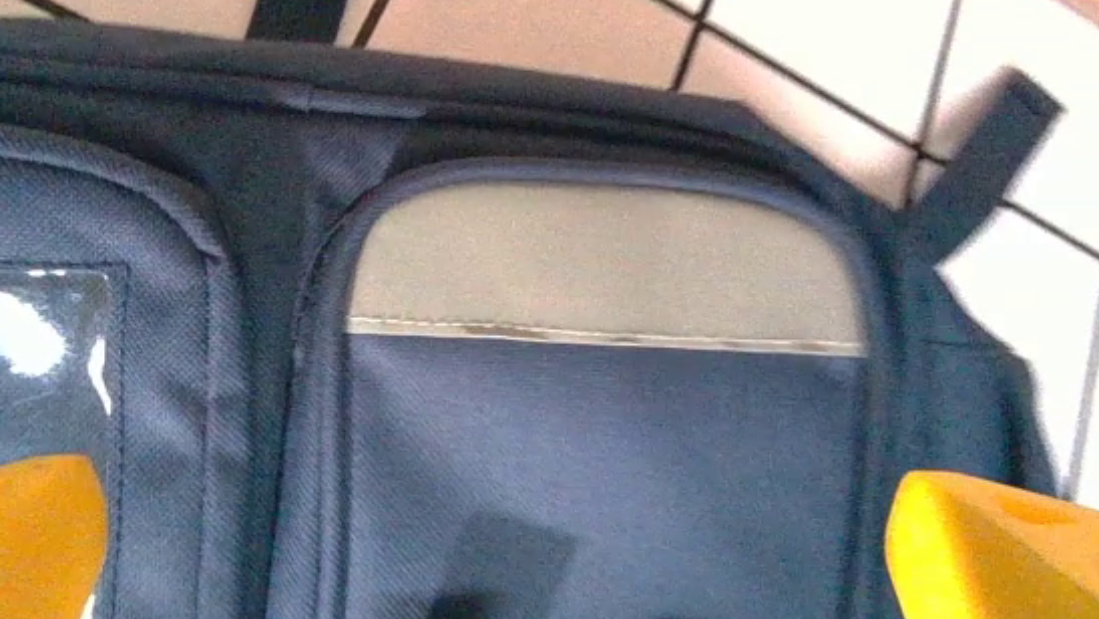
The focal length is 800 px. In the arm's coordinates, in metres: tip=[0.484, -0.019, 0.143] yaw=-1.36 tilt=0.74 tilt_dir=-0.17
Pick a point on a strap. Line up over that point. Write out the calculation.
Strap: pixel (993, 155)
Going straight down, the gripper lands at: (336, 439)
Gap right in the picture ≈ 0.242 m
Gap up in the picture ≈ 0.101 m
Picture right, in the arm's axes = (cos(yaw), sin(yaw)) = (cos(-1.36), sin(-1.36)) = (0.209, -0.978)
Picture up, in the arm's axes = (-sin(yaw), cos(yaw)) = (0.978, 0.209)
Move = gap right · picture right + gap up · picture up = 0.242 · (0.209, -0.978) + 0.101 · (0.978, 0.209) = (0.149, -0.216) m
Goal = tip + move = (0.484, -0.019) + (0.149, -0.216) = (0.633, -0.235) m
Length of the move = √(0.149² + (-0.216)²) = 0.262 m
Lined up before moving (within 0.02 m)? 0.262 ≥ 0.02, so no
